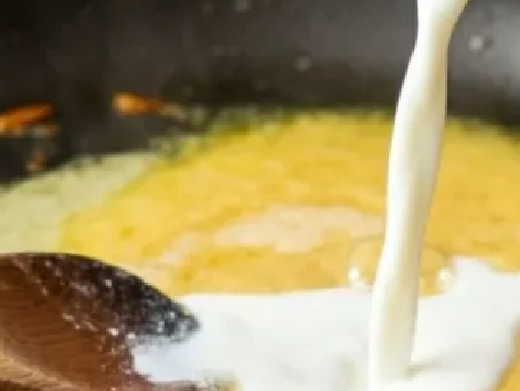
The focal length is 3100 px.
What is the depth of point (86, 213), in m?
0.692
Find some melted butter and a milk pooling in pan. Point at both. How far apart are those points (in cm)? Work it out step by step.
Melted butter: pixel (302, 222), depth ≈ 68.8 cm
Milk pooling in pan: pixel (331, 357), depth ≈ 63.2 cm
Offset across the image ≈ 2.7 cm
Depth offset = 68.8 − 63.2 = 5.6 cm
Straight-line distance = √(offset across the image² + depth offset²) = √(2.7² + 5.6²) = 6.2 cm
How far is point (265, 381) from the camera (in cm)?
62.3
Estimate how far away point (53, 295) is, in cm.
62.1
